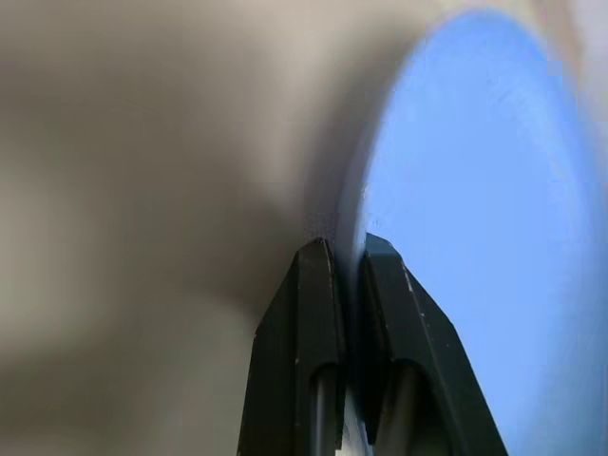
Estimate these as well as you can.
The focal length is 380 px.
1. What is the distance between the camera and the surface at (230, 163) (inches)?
Approximately 3.8 inches
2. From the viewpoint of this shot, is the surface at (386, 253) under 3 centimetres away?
No
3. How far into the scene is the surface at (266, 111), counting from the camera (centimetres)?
Approximately 10.4 centimetres
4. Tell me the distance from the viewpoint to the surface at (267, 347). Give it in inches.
Approximately 2.5 inches
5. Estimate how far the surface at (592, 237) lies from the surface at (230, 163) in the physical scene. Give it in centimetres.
Approximately 20.9 centimetres
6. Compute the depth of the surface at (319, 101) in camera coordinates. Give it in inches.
Approximately 4.5 inches
